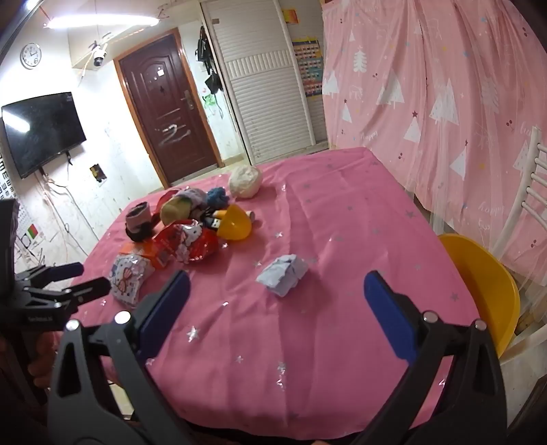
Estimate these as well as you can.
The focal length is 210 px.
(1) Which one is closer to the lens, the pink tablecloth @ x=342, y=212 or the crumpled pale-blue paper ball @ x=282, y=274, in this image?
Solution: The crumpled pale-blue paper ball.
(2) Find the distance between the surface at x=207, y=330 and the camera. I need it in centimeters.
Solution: 15.1 centimeters.
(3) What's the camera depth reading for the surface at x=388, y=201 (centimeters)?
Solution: 23.0 centimeters.
